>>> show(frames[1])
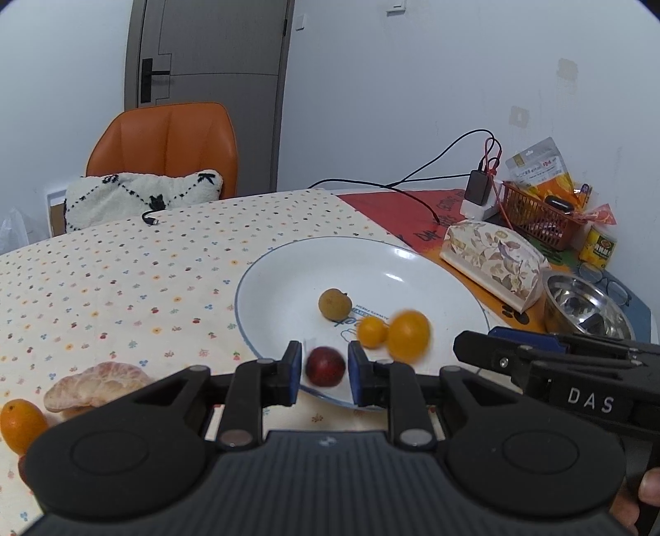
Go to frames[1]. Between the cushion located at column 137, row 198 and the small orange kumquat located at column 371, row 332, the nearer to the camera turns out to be the small orange kumquat.
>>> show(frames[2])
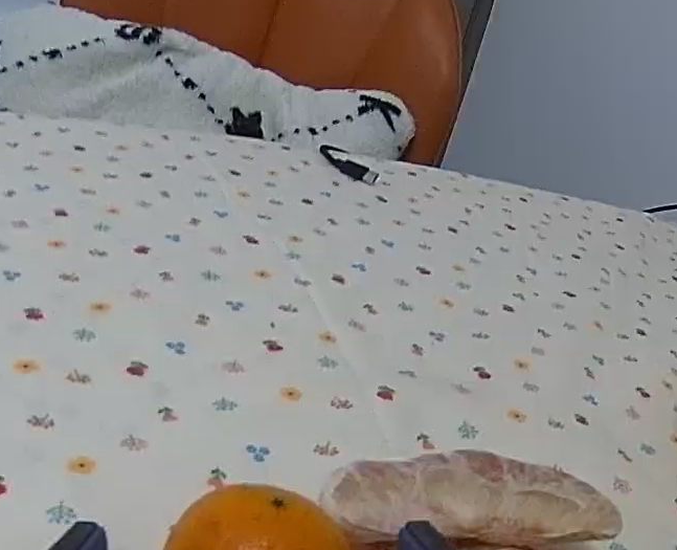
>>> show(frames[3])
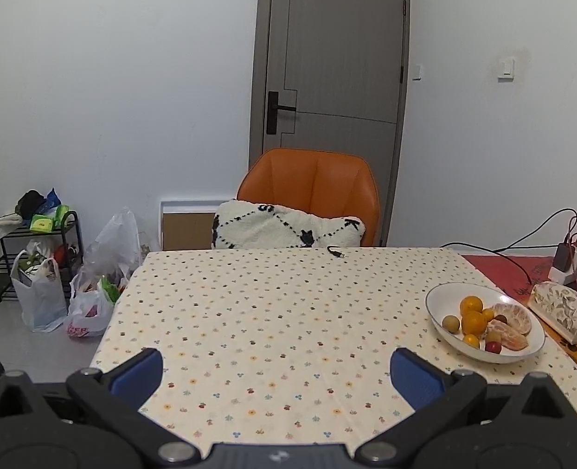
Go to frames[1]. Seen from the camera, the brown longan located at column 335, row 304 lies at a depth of 258 mm.
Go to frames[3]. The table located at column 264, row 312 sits 509 mm from the camera.
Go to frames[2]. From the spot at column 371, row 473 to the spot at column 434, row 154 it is 700 mm.
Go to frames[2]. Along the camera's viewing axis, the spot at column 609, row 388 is 344 mm out.
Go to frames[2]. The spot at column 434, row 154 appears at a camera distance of 881 mm.
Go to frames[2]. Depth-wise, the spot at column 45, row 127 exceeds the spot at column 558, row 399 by 114 mm.
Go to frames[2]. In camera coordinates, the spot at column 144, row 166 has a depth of 420 mm.
